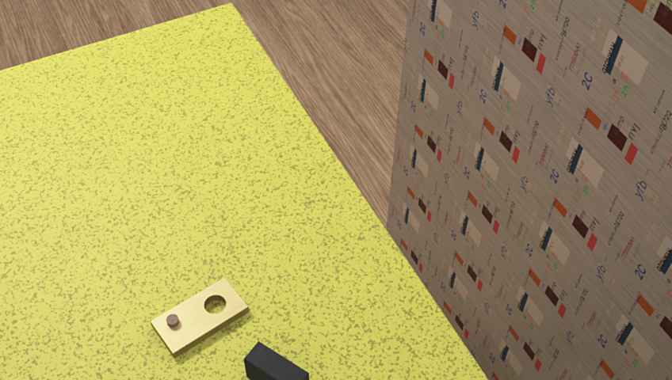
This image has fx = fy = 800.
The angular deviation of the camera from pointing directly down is 40°.
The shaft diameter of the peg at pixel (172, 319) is 0.5 inches.
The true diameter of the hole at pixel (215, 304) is 0.9 inches.
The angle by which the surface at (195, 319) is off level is 0°.
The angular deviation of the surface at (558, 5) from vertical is 0°.
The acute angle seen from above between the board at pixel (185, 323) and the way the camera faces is 52°.
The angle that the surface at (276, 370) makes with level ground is 0°.
